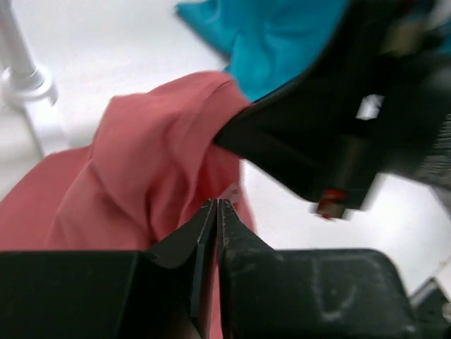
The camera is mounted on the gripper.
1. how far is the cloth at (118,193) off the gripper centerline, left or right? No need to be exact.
left 7 cm
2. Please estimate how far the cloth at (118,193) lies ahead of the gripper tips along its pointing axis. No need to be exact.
3 cm
